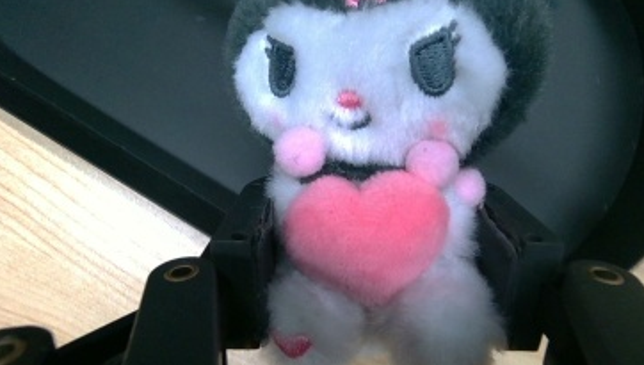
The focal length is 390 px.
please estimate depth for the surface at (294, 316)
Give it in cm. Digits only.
6.8
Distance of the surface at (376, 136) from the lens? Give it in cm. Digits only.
6.4
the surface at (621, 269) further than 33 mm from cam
yes
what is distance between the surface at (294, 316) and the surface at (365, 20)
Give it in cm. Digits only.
5.1
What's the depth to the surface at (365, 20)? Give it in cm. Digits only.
6.1
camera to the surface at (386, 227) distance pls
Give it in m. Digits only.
0.063
